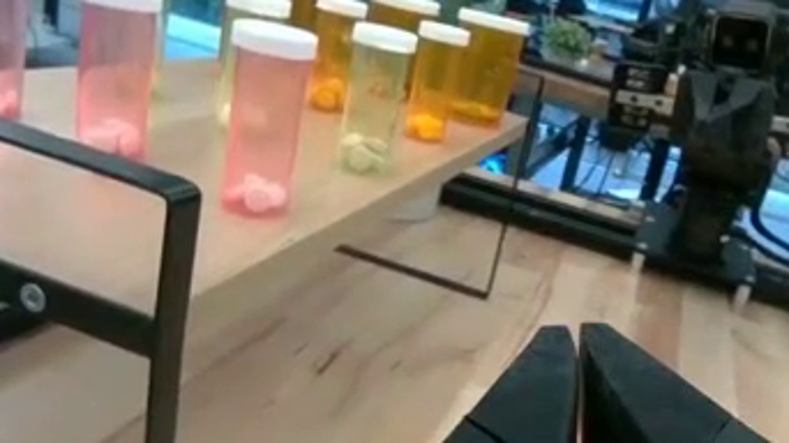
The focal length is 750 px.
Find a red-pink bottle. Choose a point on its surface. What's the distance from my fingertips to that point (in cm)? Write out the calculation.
Where the fingertips would meet: pixel (575, 359), depth ≈ 11.0 cm
Red-pink bottle: pixel (116, 33), depth ≈ 25.5 cm
Forward = object depth − fingertip depth = 25.5 − 11.0 = 14.5 cm
Right of the fingertips ≈ -14.4 cm
Down from the fingertips ≈ -8.6 cm
Distance = √(forward² + right² + down²) = √(14.5² + (-14.4)² + (-8.6)²) = 22.2 cm
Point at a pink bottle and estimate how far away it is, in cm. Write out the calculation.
Pixel: (275, 49)
Edges: (262, 216), (276, 23)
Span in the image = √((276 − 262)² + (216 − 23)²) = 194 px
True span ≈ 6.4 cm
Distance from the camera = focal length × true span ÷ span in the image = 750 × 6.4 ÷ 194 = 24.7 cm
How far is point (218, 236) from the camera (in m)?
0.23
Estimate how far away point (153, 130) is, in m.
0.31
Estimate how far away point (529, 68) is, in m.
2.10
